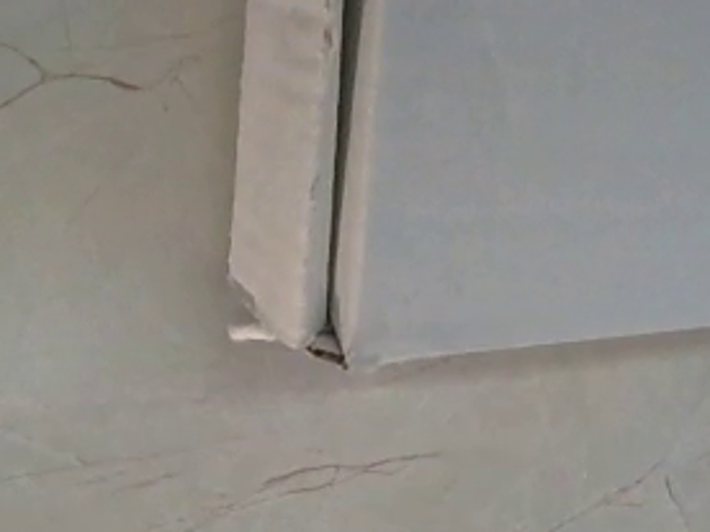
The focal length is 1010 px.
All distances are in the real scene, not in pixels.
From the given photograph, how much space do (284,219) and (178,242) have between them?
0.064 feet

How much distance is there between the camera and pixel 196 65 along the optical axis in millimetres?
135

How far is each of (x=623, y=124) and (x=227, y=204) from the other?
5.4cm

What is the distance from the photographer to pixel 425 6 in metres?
0.114

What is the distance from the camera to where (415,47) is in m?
0.117

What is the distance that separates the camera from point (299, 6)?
0.405 ft

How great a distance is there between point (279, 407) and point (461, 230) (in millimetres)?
50

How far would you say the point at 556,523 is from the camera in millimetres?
192

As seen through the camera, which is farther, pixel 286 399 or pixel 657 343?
pixel 657 343

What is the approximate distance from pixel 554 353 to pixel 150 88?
0.085m

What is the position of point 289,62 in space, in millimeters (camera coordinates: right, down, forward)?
(-8, -25, 127)

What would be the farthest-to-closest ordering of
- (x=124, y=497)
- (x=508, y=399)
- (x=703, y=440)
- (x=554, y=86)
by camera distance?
(x=703, y=440) > (x=508, y=399) > (x=124, y=497) > (x=554, y=86)

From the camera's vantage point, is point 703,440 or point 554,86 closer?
point 554,86

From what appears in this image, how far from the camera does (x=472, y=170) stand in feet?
0.394

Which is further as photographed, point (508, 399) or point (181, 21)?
point (508, 399)

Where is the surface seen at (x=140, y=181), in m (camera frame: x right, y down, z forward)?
(-0.029, -0.011, 0.137)

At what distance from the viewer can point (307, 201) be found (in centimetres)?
12.5

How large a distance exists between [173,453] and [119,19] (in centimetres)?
6.3

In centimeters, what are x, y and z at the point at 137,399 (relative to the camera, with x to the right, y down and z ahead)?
(-3.2, 2.0, 14.6)

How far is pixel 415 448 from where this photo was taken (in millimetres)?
171

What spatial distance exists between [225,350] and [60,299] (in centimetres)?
2.6

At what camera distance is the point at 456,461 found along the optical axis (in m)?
0.176

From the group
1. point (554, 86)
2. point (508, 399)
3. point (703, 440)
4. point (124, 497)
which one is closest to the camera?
point (554, 86)
